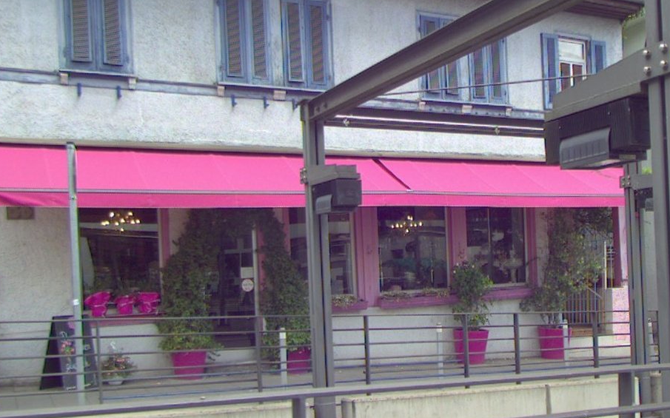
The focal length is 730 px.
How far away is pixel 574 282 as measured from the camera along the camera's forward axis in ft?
44.9

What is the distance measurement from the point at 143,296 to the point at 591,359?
7.30 meters

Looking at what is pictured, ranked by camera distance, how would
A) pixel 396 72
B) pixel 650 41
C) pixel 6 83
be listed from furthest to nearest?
pixel 6 83
pixel 396 72
pixel 650 41

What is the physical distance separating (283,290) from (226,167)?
7.03 feet

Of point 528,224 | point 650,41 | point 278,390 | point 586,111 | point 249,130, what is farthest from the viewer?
point 528,224

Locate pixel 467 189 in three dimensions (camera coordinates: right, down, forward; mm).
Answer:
(2256, -307, 12243)

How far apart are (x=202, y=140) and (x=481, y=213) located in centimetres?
747

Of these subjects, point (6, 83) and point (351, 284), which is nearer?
point (6, 83)

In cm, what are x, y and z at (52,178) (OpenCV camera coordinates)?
(-359, -35, 974)

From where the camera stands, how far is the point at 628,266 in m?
19.2

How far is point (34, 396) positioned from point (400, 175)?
244 inches

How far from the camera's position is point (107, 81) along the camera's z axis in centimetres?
1137

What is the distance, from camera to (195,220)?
11.6 m

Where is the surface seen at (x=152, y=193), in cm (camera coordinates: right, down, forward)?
(-243, -19, 1011)

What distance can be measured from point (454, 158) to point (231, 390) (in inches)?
241

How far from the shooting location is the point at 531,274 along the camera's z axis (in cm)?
1444

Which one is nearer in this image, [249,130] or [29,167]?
[29,167]

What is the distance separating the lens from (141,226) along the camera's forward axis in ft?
49.6

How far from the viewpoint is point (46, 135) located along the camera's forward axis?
1072 cm

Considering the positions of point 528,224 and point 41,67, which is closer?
point 41,67

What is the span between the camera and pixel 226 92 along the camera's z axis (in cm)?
1213

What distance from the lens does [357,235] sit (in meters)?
12.9

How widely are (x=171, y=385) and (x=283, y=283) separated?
2.60 metres
